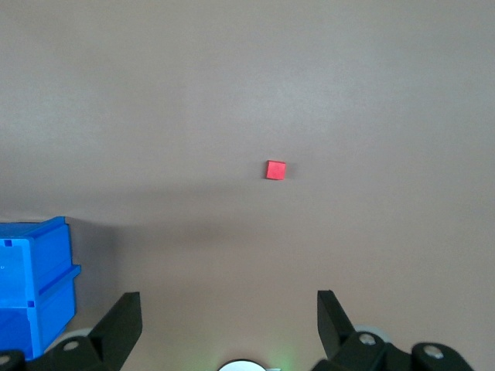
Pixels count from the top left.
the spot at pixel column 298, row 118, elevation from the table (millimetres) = 0
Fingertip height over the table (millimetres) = 490
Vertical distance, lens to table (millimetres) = 641
